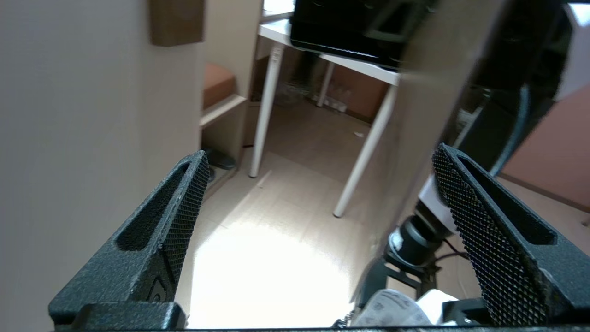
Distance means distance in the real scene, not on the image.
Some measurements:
The distance of the spot at pixel (238, 126) from the spot at pixel (299, 101) is about 1.06 metres.
Of the spot at pixel (355, 109) and the spot at pixel (209, 302), the shallower in depth is the spot at pixel (209, 302).
Relative to the camera, the spot at pixel (299, 101) sits at a depth of 2.32 metres.
